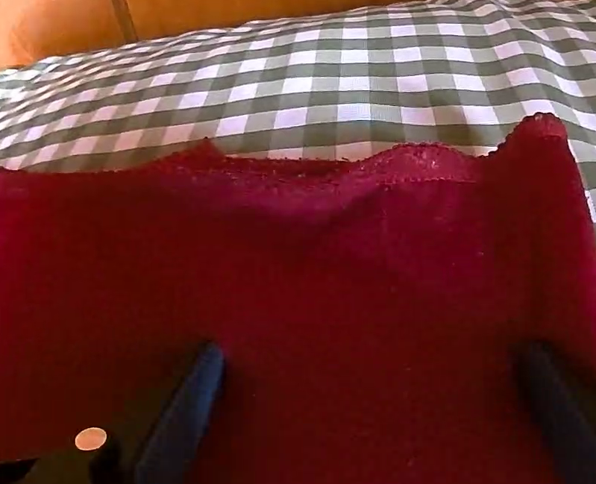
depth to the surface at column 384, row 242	13.3 cm
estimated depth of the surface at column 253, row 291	13.0 cm
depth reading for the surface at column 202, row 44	31.3 cm
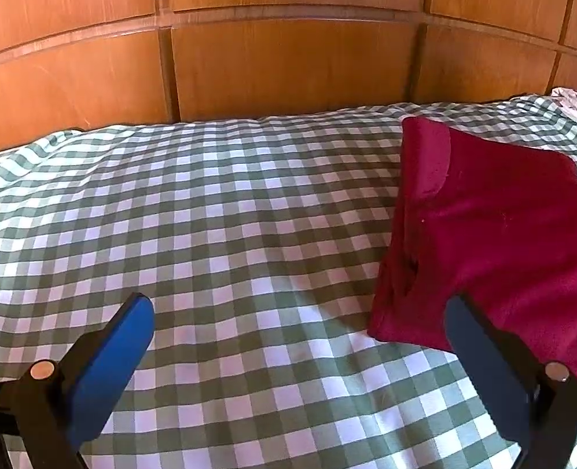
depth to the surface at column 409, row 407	20.3 cm
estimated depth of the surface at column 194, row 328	24.3 cm
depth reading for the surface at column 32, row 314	24.3 cm
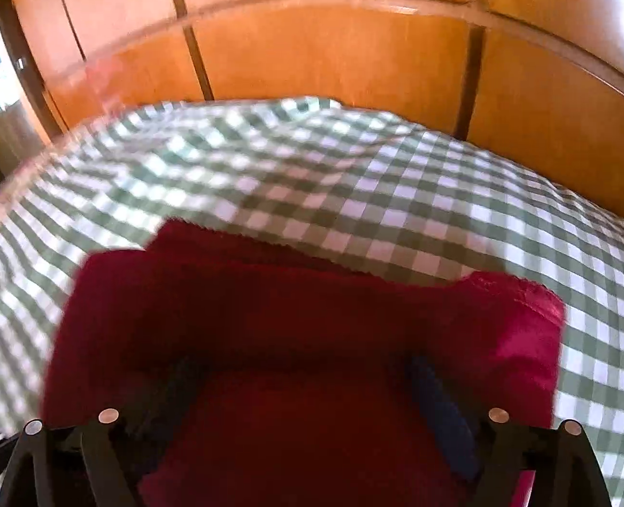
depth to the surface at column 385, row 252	17.2 cm
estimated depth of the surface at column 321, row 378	10.6 cm
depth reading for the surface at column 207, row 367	10.7 cm
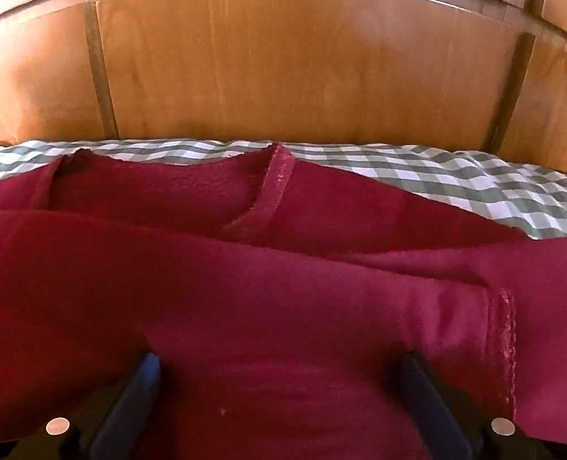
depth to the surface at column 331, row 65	28.4 cm
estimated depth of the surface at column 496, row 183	23.4 cm
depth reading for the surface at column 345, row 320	11.3 cm
